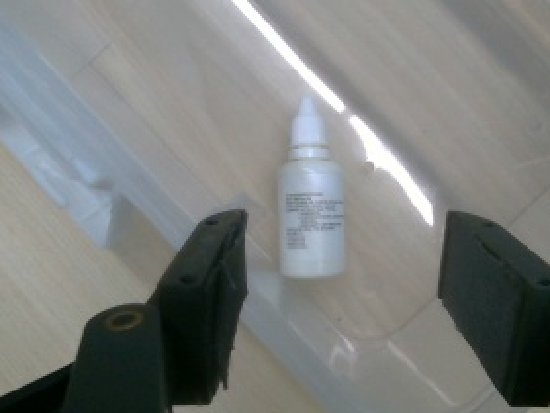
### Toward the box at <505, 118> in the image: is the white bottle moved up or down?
up

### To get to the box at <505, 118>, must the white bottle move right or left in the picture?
right

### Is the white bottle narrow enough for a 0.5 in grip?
No.

